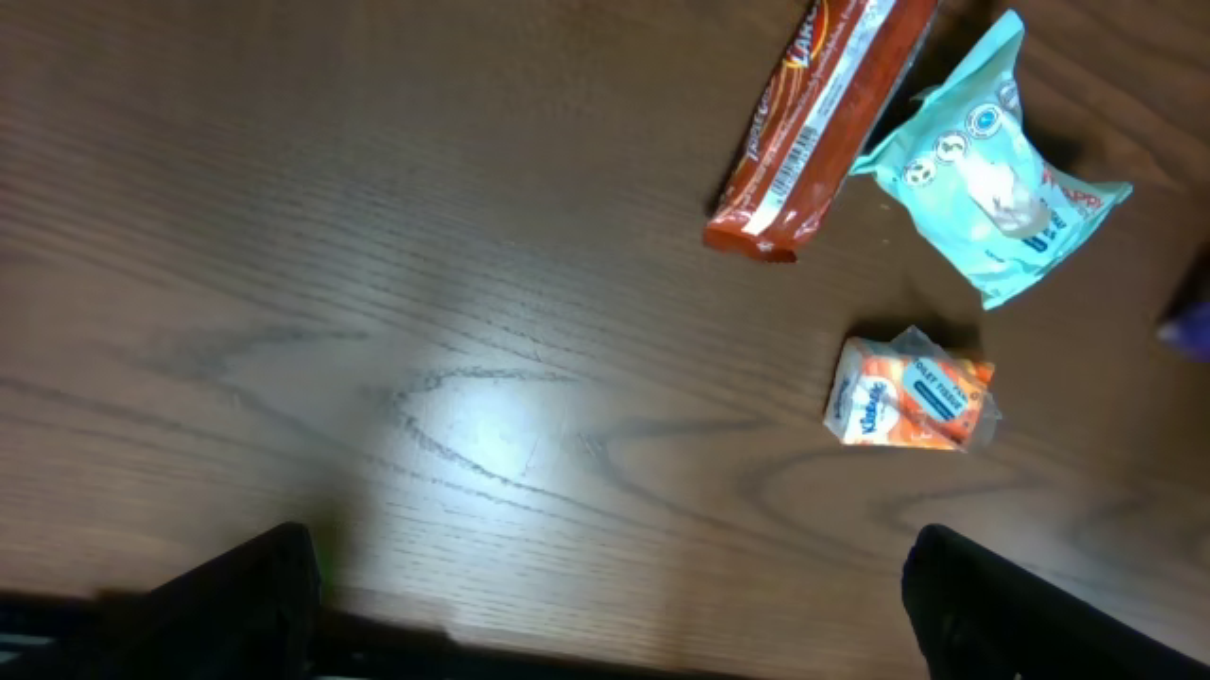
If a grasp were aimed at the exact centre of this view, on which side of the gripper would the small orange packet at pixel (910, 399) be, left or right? right
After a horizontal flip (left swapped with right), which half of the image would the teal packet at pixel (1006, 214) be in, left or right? left
